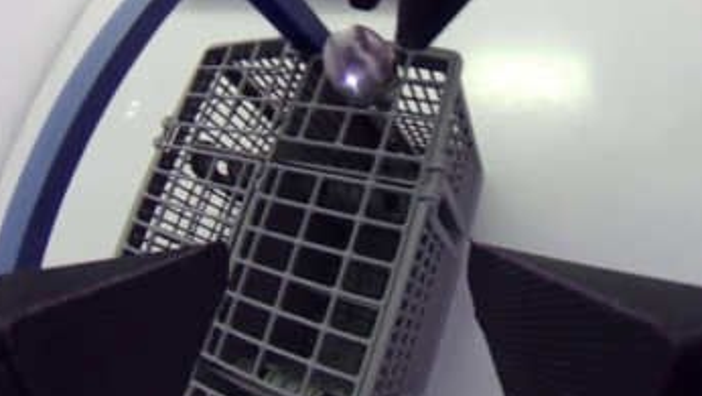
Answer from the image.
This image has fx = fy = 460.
Q: Give me the width of the spoon at x=358, y=61, please. (Unit: millimeters) Digits only.
A: 30
Q: Depth to the spoon at x=358, y=61, please. (Unit: millimeters) Digits only.
A: 184
Q: what's the real distance the basket at x=315, y=271 to the spoon at x=358, y=61
(Unit: millimeters) Digits only.
A: 86
Q: From this vantage point, how far off is the basket at x=315, y=271? (Unit: millimeters) Digits only.
A: 180
